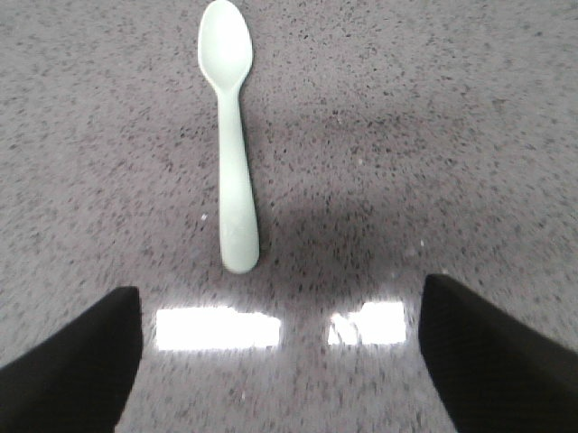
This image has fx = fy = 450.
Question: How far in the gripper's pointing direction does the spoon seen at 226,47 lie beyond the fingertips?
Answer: 6.9 inches

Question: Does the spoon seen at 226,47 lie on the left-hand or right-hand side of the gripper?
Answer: left

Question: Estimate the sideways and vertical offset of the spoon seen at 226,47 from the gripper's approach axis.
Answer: 1.1 inches to the left, 2.3 inches up

